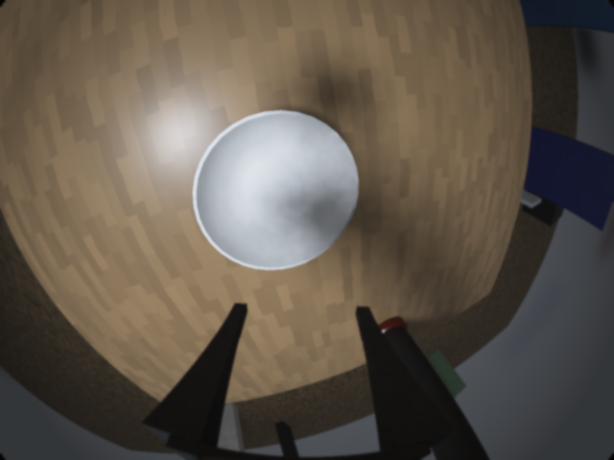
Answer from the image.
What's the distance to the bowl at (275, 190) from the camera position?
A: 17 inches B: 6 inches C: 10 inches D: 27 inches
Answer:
C
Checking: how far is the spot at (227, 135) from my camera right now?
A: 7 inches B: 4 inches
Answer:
A
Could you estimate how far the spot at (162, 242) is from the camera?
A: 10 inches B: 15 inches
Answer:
A
